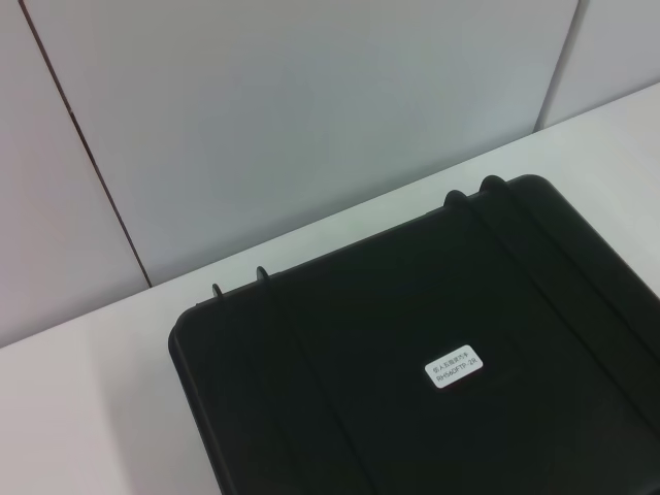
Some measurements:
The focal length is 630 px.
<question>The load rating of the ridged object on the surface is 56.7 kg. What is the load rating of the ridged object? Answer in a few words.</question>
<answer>56.7 kg</answer>
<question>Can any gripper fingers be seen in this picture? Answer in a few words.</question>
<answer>No, none are visible.</answer>
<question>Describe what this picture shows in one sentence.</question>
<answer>A black, ridged, case-like object with a small white label sits on a white surface in front of a pale panelled wall.</answer>
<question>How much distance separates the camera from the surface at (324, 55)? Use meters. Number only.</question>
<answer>0.431</answer>
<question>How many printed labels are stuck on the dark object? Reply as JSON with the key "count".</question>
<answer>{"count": 1}</answer>
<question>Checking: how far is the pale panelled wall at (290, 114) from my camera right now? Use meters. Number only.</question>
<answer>0.455</answer>
